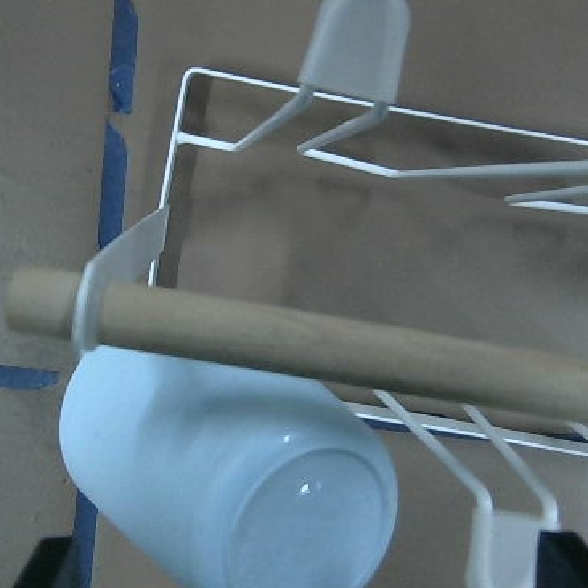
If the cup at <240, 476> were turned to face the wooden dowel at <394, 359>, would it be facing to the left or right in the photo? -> right
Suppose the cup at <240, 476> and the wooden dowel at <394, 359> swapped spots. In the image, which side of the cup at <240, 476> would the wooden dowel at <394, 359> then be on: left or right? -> left
